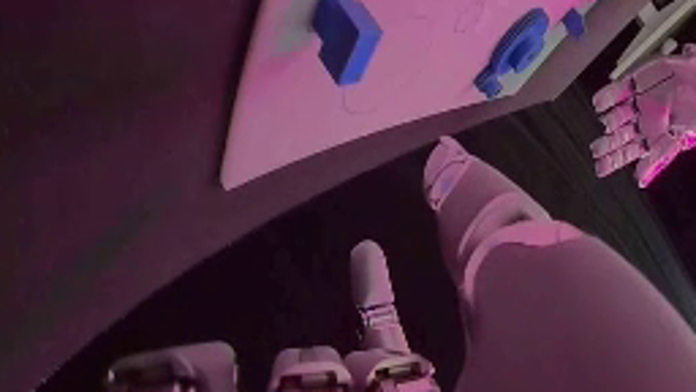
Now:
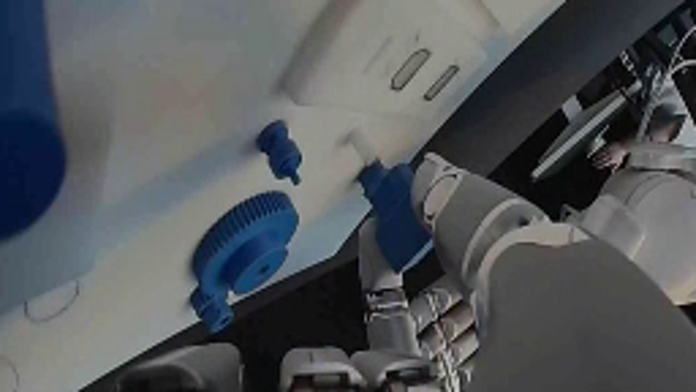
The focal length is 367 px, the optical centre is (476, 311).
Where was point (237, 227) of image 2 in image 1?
[533, 20]
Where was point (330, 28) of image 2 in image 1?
out of view
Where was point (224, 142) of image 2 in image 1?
out of view
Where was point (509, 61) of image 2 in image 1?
out of view
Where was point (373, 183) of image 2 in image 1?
[576, 21]
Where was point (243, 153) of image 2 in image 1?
out of view
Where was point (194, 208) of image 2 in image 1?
out of view
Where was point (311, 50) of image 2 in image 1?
out of view
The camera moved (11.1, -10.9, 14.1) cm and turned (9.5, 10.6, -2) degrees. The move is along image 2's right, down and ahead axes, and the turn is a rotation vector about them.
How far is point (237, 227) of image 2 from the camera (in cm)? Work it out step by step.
Same point in image 1: (533, 20)
Lens distortion: too large to triangulate
Depth ≈ 14.8 cm
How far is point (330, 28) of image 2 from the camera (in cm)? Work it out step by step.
Same point in image 1: out of view, so can't triangulate
Depth ≈ 10.2 cm
